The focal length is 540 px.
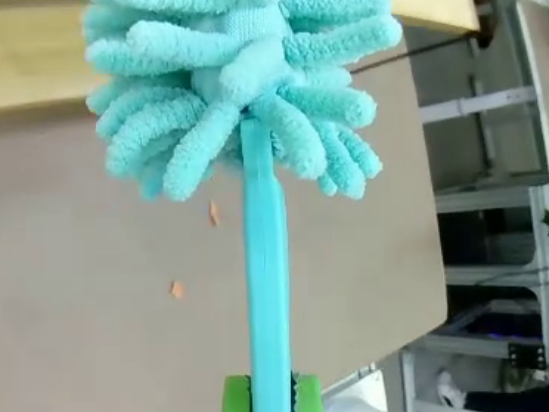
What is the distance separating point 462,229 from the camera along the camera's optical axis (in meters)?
2.427

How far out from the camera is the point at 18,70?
0.340 meters

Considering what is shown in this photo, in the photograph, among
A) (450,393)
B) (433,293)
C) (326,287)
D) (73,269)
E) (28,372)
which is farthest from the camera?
(450,393)

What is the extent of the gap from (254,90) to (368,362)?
0.709 m

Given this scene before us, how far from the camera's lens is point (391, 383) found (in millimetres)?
2188

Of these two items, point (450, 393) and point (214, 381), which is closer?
point (214, 381)

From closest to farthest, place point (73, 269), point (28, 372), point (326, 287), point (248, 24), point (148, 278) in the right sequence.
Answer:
point (248, 24) < point (28, 372) < point (73, 269) < point (148, 278) < point (326, 287)

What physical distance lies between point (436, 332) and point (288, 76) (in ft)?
7.132

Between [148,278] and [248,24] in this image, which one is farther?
[148,278]

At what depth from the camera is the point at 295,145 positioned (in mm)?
132

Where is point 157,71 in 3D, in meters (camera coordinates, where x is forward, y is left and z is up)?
(0.132, 0.029, 0.035)

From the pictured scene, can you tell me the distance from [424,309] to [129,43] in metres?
0.826

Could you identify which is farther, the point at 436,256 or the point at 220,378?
the point at 436,256

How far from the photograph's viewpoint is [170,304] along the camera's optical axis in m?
0.578

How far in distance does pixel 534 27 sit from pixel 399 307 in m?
1.247

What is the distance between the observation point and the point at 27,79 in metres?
0.344

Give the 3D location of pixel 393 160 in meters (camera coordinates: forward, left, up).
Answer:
(0.841, -0.190, 0.075)

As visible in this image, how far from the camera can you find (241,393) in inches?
4.96

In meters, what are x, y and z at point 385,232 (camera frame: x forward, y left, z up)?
(0.816, -0.173, -0.039)

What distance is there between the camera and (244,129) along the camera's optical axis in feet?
0.441

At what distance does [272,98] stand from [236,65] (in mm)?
14

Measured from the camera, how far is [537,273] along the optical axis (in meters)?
1.675

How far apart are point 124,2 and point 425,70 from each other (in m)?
2.729
